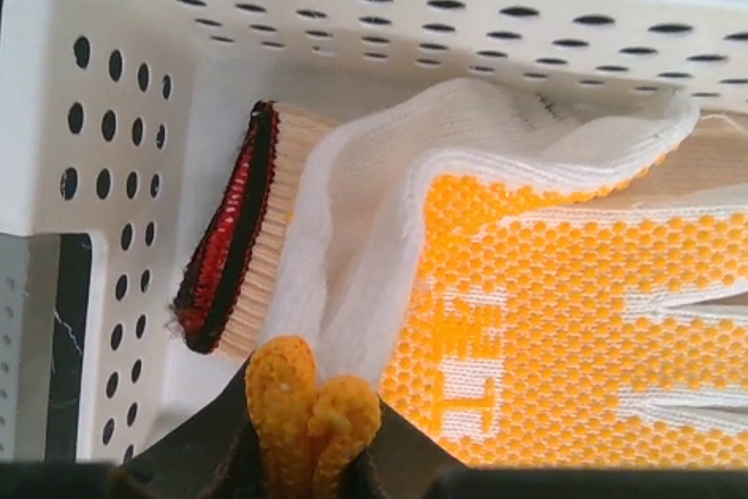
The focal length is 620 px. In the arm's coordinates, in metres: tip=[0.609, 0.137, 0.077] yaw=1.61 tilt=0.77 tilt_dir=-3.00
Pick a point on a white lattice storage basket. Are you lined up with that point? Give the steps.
White lattice storage basket: at (148, 34)
Where the gripper would land, going straight down: (314, 340)
Error right in the image ≈ -0.043 m
Error up in the image ≈ 0.083 m
Image right, in the arm's axes = (cos(yaw), sin(yaw)) = (cos(1.61), sin(1.61)) = (-0.039, 0.999)
Image up, in the arm's axes = (-sin(yaw), cos(yaw)) = (-0.999, -0.039)
Move = error right × image right + error up × image up = -0.043 × (-0.039, 0.999) + 0.083 × (-0.999, -0.039) = (-0.081, -0.046) m
New position = tip + move = (0.609, 0.137) + (-0.081, -0.046) = (0.528, 0.091) m
Length of the move = √((-0.081)² + (-0.046)²) = 0.093 m
Lined up (within 0.02 m)? 0.093 ≥ 0.02, so no
